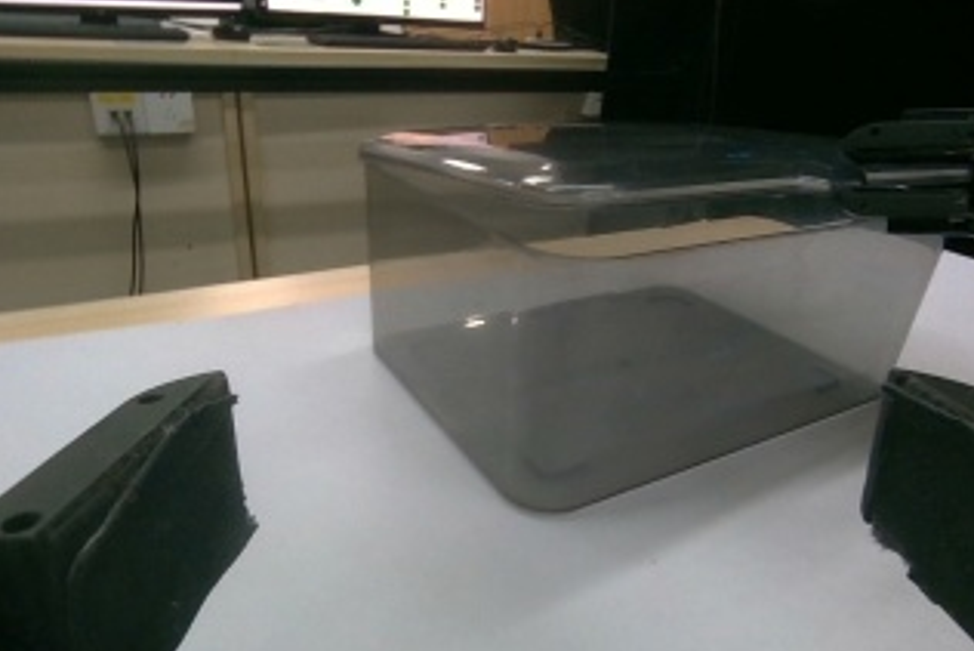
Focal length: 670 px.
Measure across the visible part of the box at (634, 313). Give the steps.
Physical size ≈ 25.4 cm
Endpoints: (373, 322), (918, 305)
Apparent size = √((918 - 373)² + (322 - 305)²) = 545 px
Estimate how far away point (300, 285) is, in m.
0.474
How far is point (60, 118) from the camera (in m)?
1.179
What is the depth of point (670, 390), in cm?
24.2
